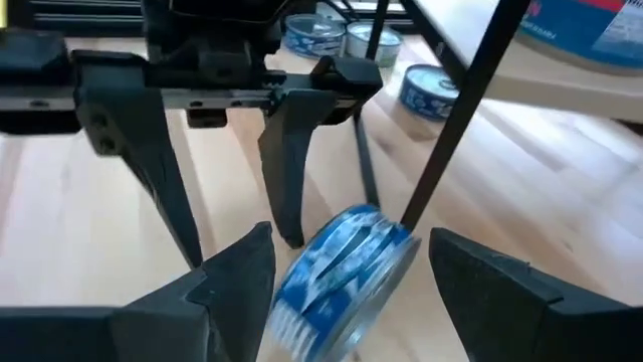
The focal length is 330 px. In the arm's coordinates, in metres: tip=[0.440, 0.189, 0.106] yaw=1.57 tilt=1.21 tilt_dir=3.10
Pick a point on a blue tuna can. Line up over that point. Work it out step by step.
Blue tuna can: pixel (313, 39)
Where the gripper would land: (345, 283)
Error right in the picture ≈ -0.021 m
Error up in the picture ≈ 0.398 m
Picture right, in the arm's axes = (cos(yaw), sin(yaw)) = (cos(1.57), sin(1.57)) = (0.001, 1.000)
Picture up, in the arm's axes = (-sin(yaw), cos(yaw)) = (-1.000, 0.001)
Move = error right × picture right + error up × picture up = -0.021 × (0.001, 1.000) + 0.398 × (-1.000, 0.001) = (-0.398, -0.021) m
New position = tip + move = (0.440, 0.189) + (-0.398, -0.021) = (0.042, 0.168) m
Distance to move = √((-0.398)² + (-0.021)²) = 0.399 m
Lined up before the move (within 0.02 m)? 0.399 ≥ 0.02, so no
